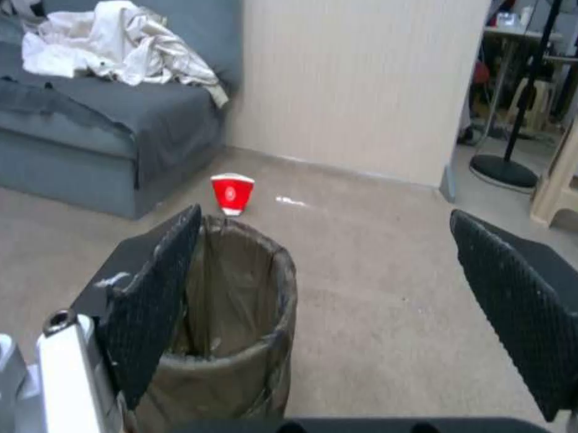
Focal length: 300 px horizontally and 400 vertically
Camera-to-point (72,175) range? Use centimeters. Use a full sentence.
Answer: The estimated depth of point (72,175) from the camera is 99.5 cm.
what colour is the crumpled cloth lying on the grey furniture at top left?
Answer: white / off-white
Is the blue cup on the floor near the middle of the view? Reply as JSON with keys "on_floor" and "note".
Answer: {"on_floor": true, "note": "the cup on the floor is red with some white, not blue"}
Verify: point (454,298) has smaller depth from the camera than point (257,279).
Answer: No.
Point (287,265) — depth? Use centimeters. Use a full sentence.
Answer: Point (287,265) sits 46.9 cm from the camera.
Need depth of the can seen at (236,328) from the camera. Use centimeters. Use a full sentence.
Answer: Measured from the camera, the can seen at (236,328) is 56.4 cm away.
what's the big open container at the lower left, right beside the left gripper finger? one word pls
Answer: bin
